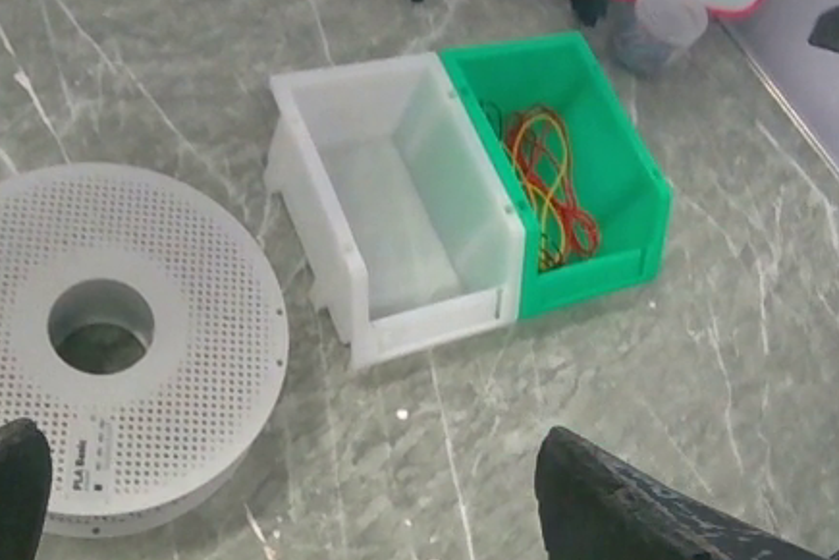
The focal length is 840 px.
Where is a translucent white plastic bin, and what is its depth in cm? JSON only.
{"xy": [378, 170], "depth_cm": 59.9}
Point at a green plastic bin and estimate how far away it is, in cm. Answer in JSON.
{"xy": [539, 72], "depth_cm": 59.6}
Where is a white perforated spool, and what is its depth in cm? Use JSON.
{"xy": [153, 425], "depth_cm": 42.3}
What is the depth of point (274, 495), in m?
0.493
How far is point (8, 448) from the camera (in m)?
0.131
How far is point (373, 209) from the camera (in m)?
0.586
